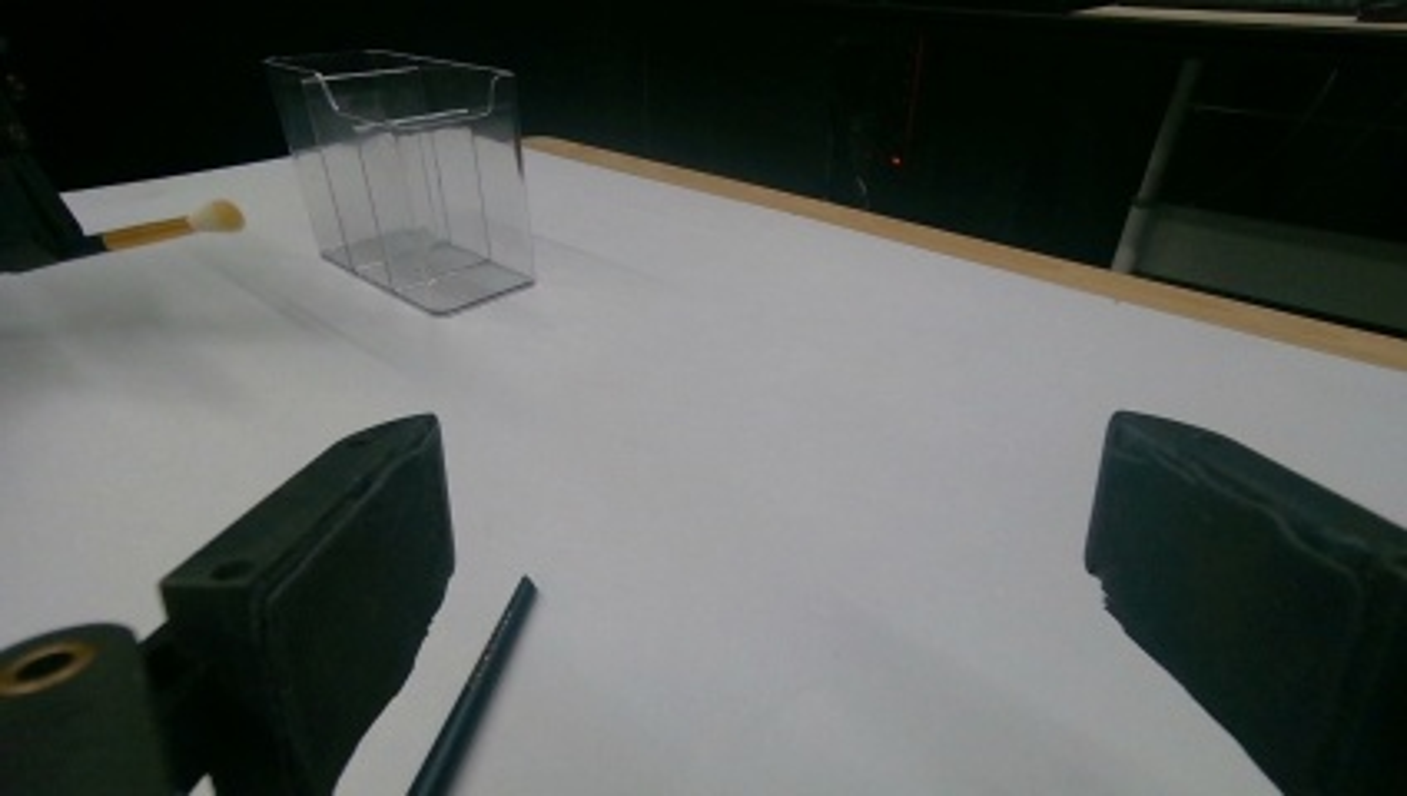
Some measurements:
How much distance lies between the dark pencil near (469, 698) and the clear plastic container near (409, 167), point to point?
I'd say 22.9 centimetres.

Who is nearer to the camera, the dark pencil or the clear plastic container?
The dark pencil is closer to the camera.

